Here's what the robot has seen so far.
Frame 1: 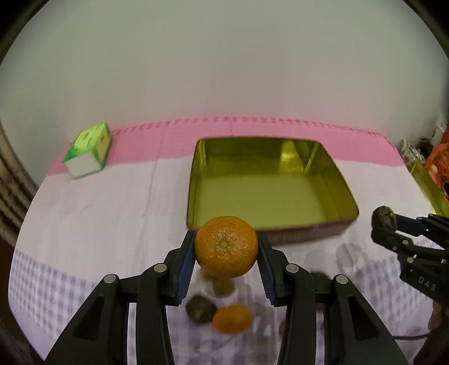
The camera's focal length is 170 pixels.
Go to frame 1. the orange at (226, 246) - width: 1.5 inches
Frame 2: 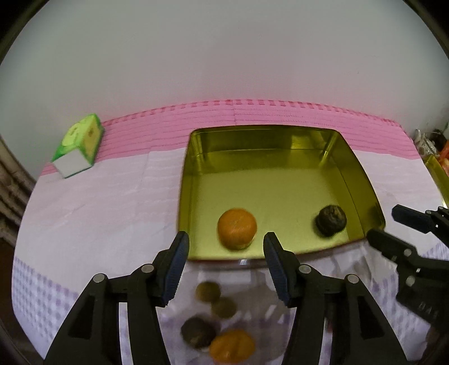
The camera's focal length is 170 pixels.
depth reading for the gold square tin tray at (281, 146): 10.3 inches
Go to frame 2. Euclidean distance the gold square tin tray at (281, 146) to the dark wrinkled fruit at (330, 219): 5.6 inches
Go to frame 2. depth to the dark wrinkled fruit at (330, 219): 6.9 inches
